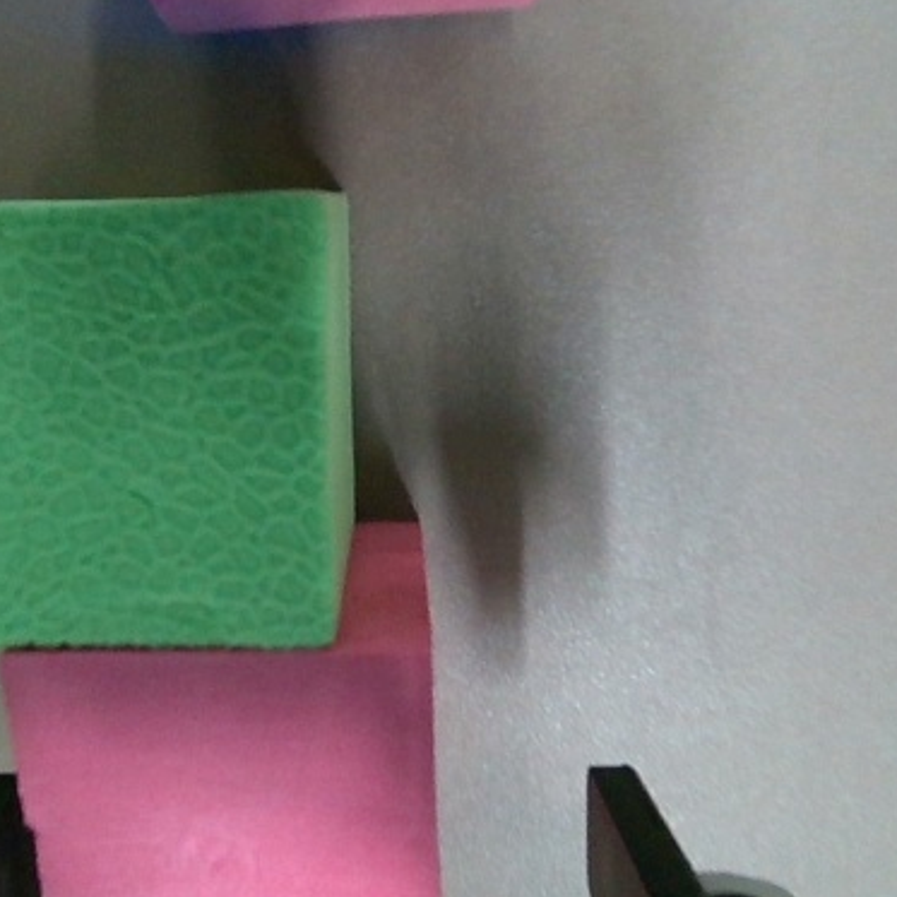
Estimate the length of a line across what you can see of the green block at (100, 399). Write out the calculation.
Actual span ≈ 5.7 cm
Edge pixels: (96, 204), (106, 646)
Span in the image = √((106 - 96)² + (646 - 204)²) = 442 px
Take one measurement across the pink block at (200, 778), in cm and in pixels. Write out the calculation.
Actual span ≈ 5.6 cm
Edge pixels: (20, 786), (431, 768)
Span in the image = √((431 - 20)² + (786 - 768)²) = 411 px
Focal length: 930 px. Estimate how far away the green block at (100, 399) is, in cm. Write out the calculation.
Distance = focal length × actual span / span in the image = 930 × 5.7 / 442 = 12.0 cm
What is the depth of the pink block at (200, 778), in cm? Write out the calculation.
Distance = focal length × actual span / span in the image = 930 × 5.6 / 411 = 12.7 cm
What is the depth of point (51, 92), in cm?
16.7
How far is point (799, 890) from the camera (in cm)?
19.7
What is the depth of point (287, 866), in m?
0.127
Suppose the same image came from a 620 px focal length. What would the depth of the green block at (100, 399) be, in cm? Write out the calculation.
Distance = focal length × actual span / span in the image = 620 × 5.7 / 442 = 8.0 cm
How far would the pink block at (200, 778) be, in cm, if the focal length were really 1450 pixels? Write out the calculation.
Distance = focal length × actual span / span in the image = 1450 × 5.6 / 411 = 19.8 cm
